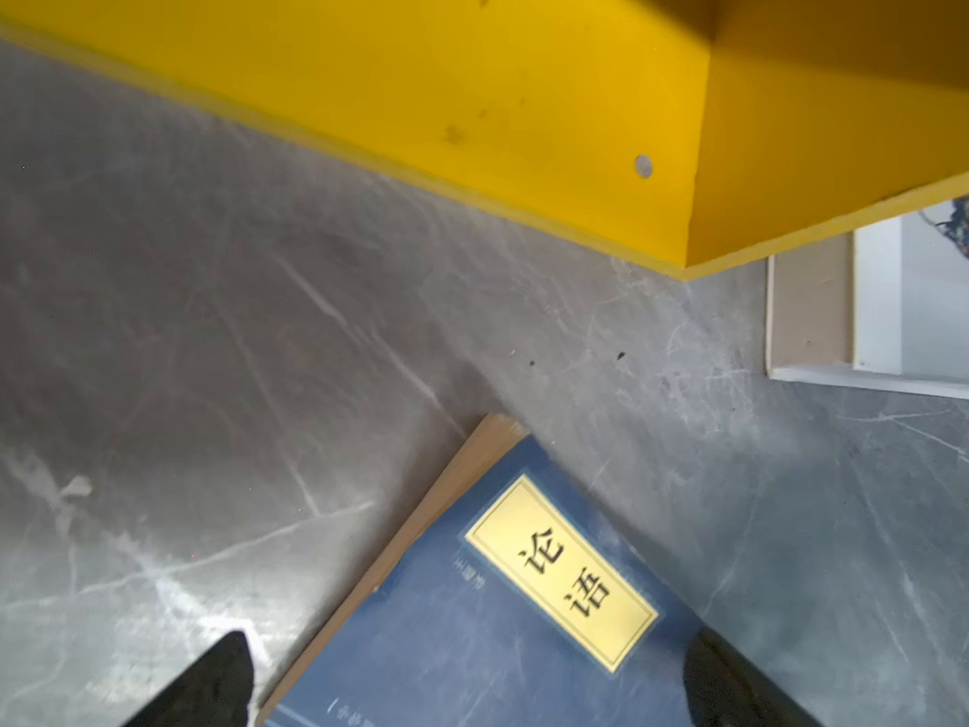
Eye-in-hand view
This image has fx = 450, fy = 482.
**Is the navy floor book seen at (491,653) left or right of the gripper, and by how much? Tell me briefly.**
About 10 mm to the right.

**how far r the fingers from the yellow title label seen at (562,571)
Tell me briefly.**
My estimate: 102 mm.

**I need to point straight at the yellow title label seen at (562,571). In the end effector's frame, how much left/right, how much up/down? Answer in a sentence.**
It's 40 mm to the right and 56 mm down in the gripper's frame.

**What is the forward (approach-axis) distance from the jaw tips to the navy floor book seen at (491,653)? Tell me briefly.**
About 57 mm, forward only.

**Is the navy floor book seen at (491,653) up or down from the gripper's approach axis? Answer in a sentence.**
In gripper coordinates, the vertical direction toward the navy floor book seen at (491,653) is down.

